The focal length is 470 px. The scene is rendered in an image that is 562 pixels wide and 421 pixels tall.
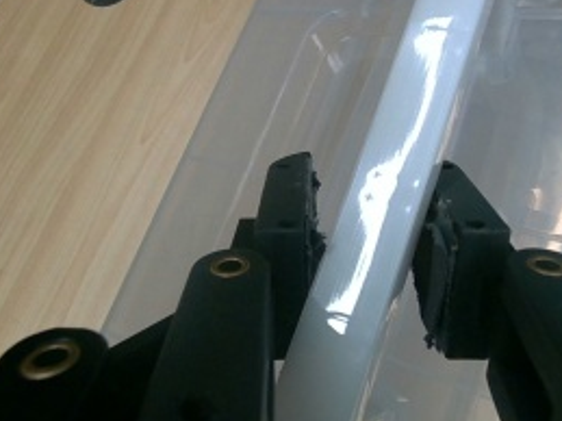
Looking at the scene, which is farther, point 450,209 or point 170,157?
point 170,157

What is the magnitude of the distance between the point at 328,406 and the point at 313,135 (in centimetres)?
28.6

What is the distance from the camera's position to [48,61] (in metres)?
0.400

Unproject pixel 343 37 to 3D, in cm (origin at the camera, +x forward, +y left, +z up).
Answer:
(36.8, -5.0, 13.7)

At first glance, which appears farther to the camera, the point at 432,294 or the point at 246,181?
the point at 246,181

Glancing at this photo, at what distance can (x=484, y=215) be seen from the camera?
3.15 inches

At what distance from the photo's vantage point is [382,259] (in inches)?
3.27

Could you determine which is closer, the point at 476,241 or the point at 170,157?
the point at 476,241

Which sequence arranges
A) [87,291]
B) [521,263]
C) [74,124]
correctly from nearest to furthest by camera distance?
[521,263] → [87,291] → [74,124]

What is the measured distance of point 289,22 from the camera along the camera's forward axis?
0.379 meters

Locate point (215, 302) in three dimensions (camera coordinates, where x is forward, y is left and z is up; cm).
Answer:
(6.8, 0.9, -1.3)

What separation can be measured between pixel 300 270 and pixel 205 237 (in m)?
0.267

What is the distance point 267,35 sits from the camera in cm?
37.8

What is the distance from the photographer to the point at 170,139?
36.7cm

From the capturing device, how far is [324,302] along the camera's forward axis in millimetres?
83

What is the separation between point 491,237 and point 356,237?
0.92 inches

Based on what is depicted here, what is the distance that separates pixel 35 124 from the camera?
0.386 meters

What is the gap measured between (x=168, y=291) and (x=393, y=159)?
10.90 inches

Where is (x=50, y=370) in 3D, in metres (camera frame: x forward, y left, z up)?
(0.061, 0.028, -0.019)

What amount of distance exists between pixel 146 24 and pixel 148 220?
16.7 cm

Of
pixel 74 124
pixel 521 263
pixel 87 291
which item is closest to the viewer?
pixel 521 263

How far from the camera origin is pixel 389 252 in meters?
0.083

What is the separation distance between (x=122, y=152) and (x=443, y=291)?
0.330 metres
